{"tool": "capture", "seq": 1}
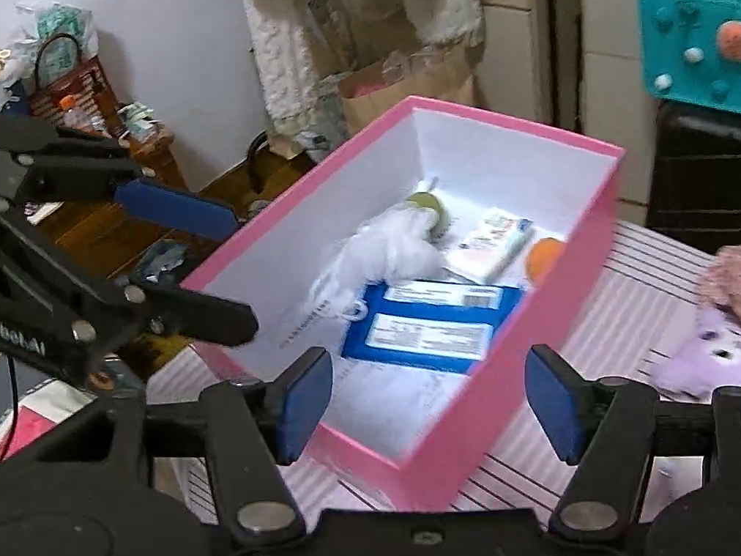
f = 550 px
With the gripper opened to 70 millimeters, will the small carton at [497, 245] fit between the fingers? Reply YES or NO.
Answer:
YES.
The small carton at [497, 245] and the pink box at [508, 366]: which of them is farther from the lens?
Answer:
small carton
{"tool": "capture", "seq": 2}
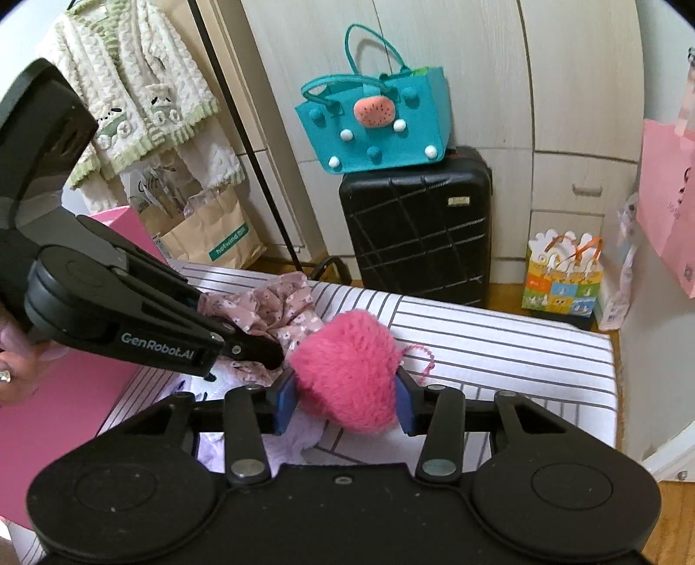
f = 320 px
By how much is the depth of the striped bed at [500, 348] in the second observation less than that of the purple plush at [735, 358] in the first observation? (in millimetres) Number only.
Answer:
135
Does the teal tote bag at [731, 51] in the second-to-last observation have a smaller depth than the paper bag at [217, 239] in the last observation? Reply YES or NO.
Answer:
YES.
